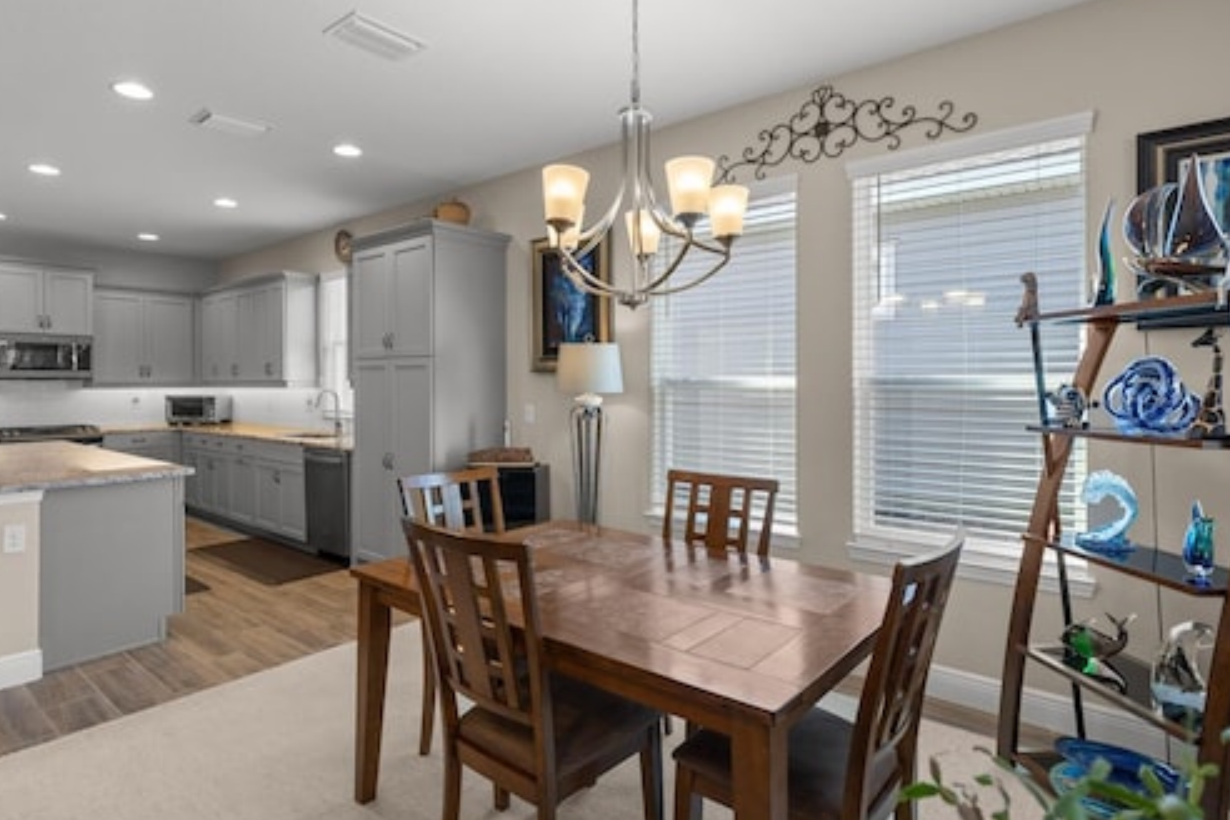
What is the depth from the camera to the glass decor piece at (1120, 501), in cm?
208.6
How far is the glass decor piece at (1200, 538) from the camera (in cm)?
191.7
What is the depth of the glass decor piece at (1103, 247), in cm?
210.7
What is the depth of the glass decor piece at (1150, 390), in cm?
196.1
